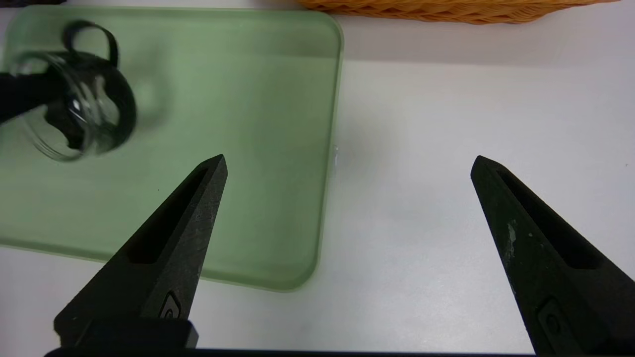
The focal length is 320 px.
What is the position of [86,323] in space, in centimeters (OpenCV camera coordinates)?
(-4.2, 2.6, 5.7)

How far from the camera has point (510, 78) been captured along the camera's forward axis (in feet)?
0.96

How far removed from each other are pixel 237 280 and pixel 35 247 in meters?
0.23

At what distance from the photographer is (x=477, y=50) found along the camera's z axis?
0.30 m

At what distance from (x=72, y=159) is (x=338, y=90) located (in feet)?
0.96

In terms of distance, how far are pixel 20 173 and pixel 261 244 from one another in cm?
29.2

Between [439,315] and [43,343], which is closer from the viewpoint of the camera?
[439,315]

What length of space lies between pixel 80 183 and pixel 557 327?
41.8cm

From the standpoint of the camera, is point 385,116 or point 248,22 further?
point 248,22

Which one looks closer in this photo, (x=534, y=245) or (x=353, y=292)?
(x=534, y=245)

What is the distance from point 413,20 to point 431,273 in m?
0.24

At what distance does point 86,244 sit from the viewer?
339mm

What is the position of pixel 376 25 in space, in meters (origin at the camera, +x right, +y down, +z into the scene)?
(0.055, -0.153, 0.317)

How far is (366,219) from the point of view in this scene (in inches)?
11.82

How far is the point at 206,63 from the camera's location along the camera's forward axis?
33.8 centimetres

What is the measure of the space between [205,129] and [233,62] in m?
0.08

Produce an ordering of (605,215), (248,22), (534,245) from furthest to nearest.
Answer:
(248,22), (605,215), (534,245)

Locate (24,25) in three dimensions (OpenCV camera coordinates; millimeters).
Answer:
(-347, -182, 375)

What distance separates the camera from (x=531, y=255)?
0.257 ft

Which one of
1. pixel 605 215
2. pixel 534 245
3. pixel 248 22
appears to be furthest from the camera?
pixel 248 22

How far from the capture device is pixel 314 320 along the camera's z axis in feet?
0.98

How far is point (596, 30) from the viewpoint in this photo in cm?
28.8

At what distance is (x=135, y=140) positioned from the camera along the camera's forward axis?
1.120 ft
